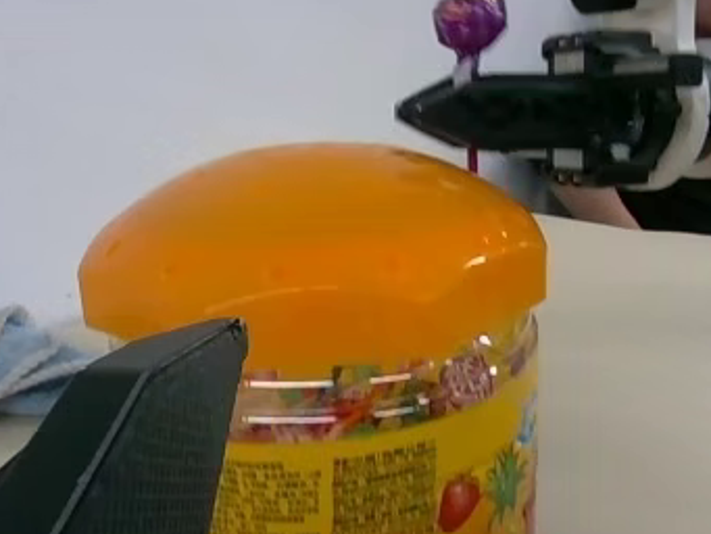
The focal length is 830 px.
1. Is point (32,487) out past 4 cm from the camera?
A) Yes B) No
A
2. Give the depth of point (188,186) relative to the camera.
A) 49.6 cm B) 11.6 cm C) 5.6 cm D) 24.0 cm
D
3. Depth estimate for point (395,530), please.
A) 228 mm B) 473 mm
A
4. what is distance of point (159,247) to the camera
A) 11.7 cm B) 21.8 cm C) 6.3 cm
B
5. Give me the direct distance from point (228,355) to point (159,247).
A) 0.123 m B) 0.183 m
A
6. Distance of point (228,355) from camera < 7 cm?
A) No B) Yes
A
